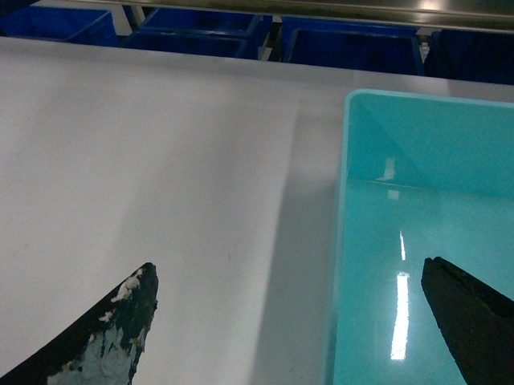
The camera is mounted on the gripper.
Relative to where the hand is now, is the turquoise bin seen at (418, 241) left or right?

right

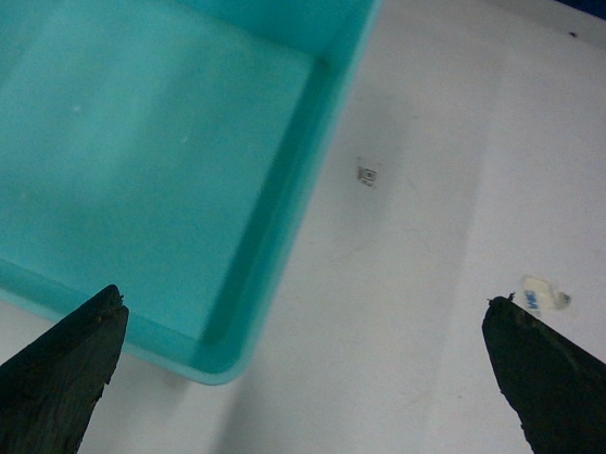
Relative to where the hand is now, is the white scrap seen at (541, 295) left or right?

right

